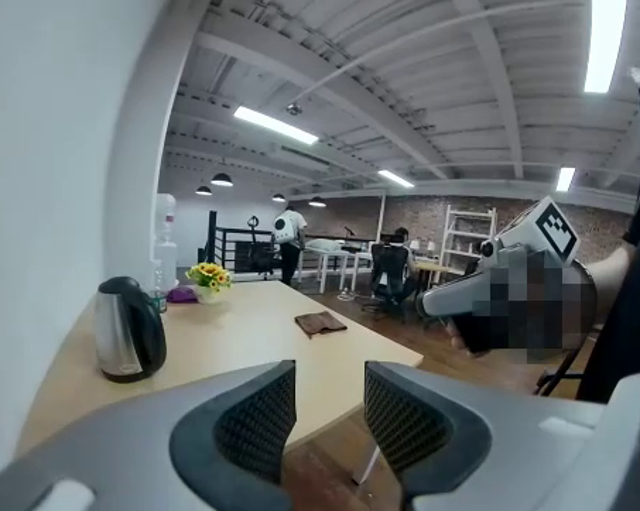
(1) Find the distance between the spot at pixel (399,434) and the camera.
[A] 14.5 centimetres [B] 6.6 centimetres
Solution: [B] 6.6 centimetres
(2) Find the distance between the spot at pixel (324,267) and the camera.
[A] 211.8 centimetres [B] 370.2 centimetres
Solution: [B] 370.2 centimetres
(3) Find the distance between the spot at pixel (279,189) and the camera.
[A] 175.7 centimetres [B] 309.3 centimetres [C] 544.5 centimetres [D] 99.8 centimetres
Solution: [C] 544.5 centimetres
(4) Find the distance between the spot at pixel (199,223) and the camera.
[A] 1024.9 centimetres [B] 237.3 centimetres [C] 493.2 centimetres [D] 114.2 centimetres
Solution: [C] 493.2 centimetres
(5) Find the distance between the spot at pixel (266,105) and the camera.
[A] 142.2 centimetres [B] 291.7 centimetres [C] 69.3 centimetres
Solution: [B] 291.7 centimetres
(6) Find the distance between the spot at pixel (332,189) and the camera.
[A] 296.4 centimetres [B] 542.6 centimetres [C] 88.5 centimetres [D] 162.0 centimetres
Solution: [B] 542.6 centimetres
